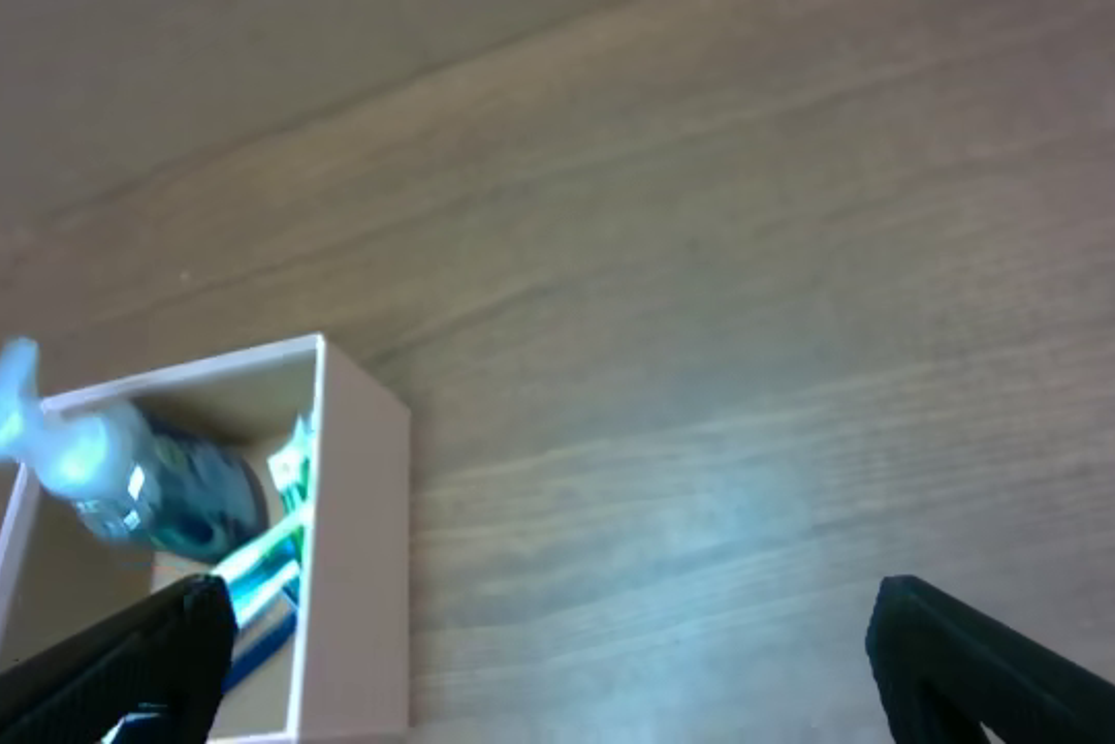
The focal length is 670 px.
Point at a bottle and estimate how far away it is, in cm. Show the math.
Pixel: (160, 488)
Edge pixels: (86, 524), (147, 416)
Size in pixels = √((147 − 86)² + (524 − 416)²) = 124 px
Real size ≈ 6.1 cm
Depth = focal length × real size / size in pixels = 670 × 6.1 / 124 = 33.0 cm
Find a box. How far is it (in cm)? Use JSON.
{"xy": [329, 691], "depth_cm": 28.5}
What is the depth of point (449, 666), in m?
0.357
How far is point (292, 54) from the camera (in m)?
0.549
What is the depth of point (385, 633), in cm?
34.3
